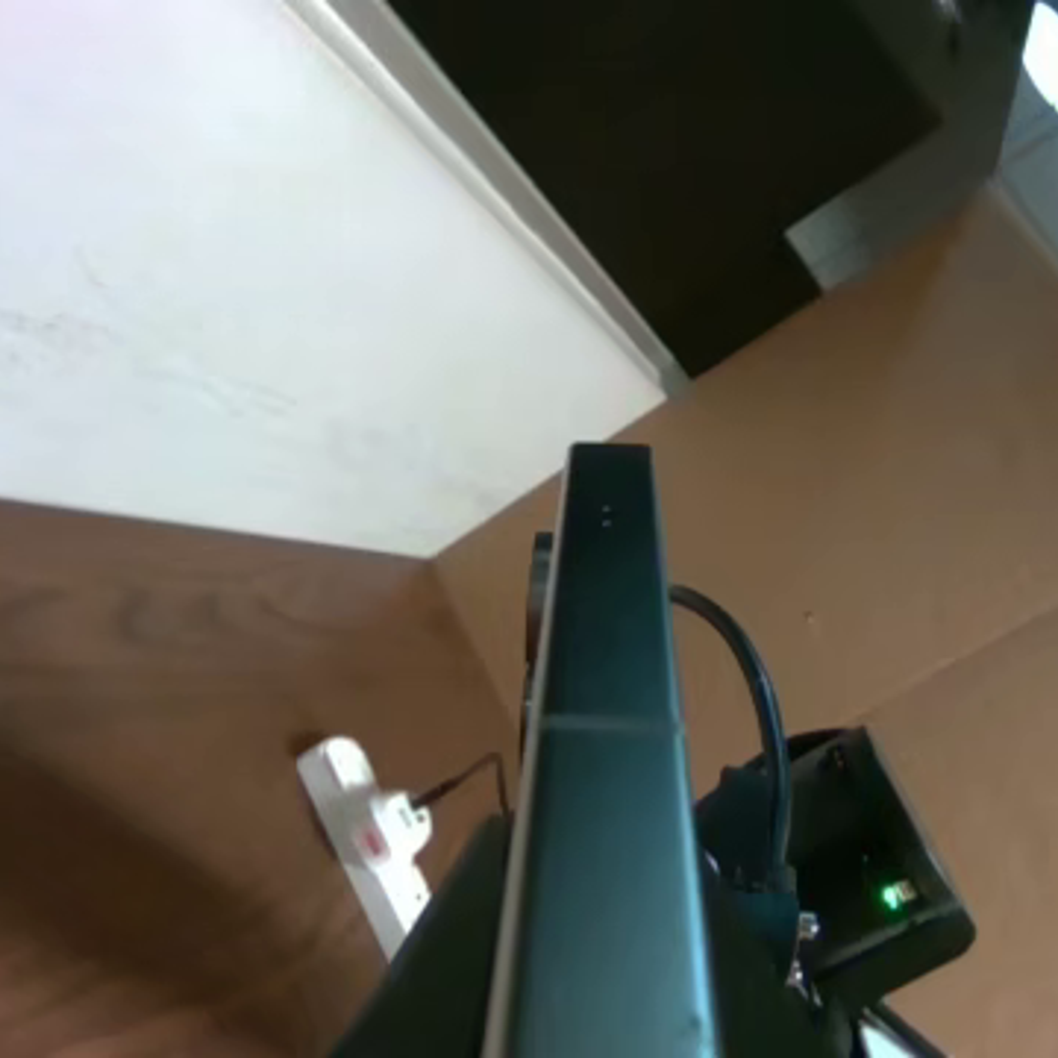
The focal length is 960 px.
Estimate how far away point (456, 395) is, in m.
0.821
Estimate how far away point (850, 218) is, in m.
1.020
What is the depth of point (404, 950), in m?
0.068
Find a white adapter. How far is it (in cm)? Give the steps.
Pixel: (380, 827)
Edges: (340, 857), (427, 814)
Apparent size = √((427 − 340)² + (857 − 814)²) = 97 px
True size ≈ 6.9 cm
Distance from the camera = focal length × true size ÷ apparent size = 960 × 6.9 ÷ 97 = 68.3 cm
